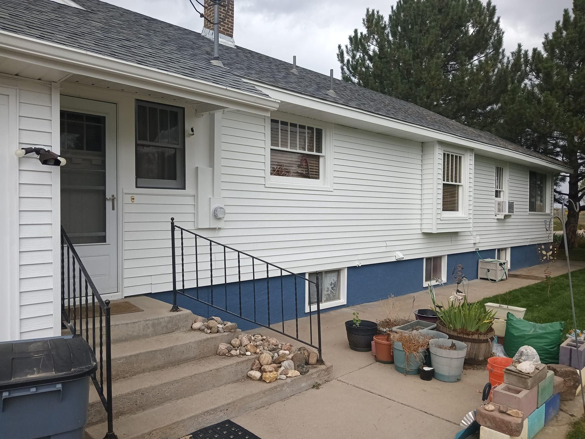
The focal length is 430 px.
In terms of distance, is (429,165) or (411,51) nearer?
(429,165)

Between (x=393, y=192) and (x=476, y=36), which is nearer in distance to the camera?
(x=393, y=192)

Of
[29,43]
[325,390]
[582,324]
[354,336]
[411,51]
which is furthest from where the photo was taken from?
[411,51]

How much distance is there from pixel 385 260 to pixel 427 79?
11.8 meters

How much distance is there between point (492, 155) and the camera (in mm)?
10867

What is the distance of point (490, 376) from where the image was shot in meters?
3.94

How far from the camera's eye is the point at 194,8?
21.9 feet

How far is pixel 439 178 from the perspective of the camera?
354 inches

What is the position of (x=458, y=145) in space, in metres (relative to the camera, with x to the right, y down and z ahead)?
(3.62, -1.61, 9.46)

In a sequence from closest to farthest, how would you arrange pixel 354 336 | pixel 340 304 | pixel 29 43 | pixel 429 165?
pixel 29 43 < pixel 354 336 < pixel 340 304 < pixel 429 165

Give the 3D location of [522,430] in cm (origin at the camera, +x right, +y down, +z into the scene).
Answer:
(166, 152, 313)

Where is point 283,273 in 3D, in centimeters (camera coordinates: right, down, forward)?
(-14, 82, 655)

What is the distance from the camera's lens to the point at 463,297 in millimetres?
5277

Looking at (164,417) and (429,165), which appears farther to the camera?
(429,165)

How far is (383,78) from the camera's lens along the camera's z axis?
61.8ft

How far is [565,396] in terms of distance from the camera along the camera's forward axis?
4.00 m

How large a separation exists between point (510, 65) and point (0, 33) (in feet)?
60.1

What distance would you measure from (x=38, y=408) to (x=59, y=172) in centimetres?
183

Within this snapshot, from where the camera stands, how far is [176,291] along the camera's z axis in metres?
4.69

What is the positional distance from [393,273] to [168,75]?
620 centimetres

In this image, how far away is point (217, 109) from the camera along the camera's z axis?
5.05 m

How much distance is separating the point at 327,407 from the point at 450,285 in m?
7.15

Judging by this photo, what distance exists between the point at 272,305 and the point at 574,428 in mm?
3968
